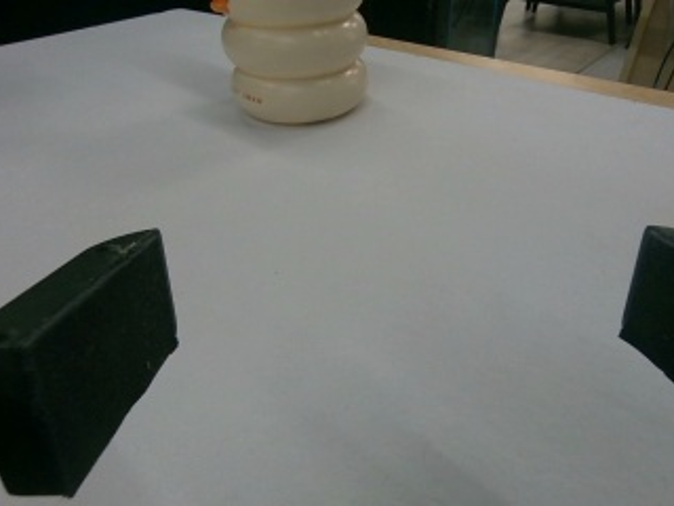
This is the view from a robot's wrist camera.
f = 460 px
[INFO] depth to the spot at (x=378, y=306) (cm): 19.0
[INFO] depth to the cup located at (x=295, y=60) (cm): 29.9
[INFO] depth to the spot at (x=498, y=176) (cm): 26.5
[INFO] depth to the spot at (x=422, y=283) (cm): 19.8
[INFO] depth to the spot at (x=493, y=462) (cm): 13.5
